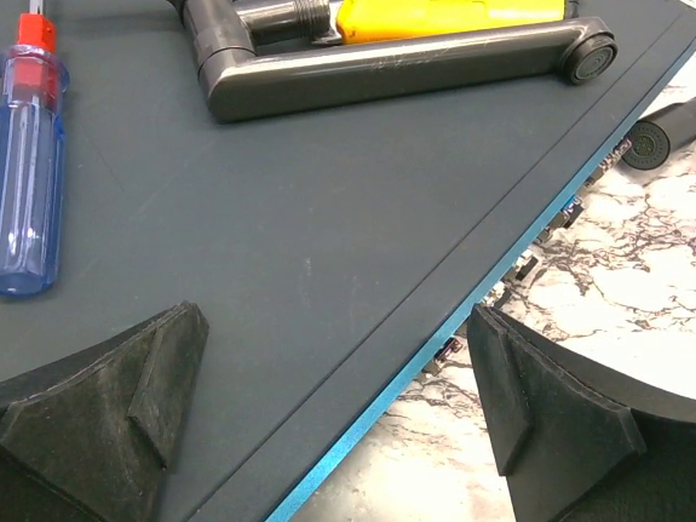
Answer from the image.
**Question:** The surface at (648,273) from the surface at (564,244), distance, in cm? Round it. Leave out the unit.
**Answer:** 5

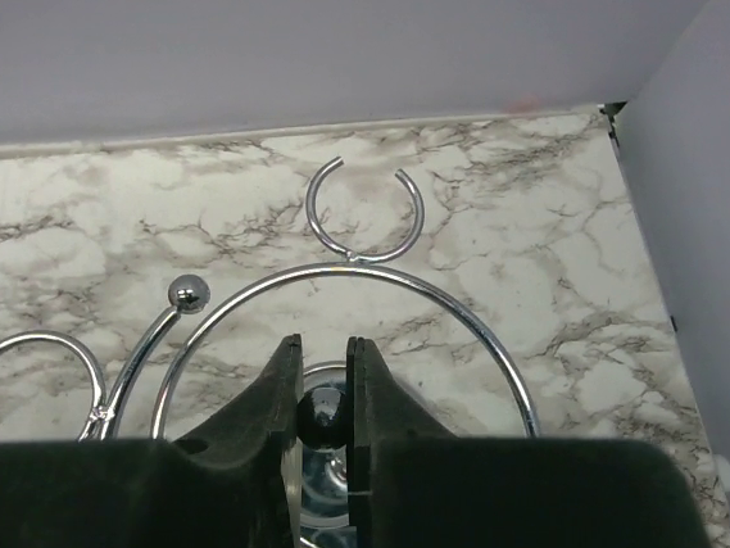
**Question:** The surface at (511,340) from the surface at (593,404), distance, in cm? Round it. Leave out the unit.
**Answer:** 8

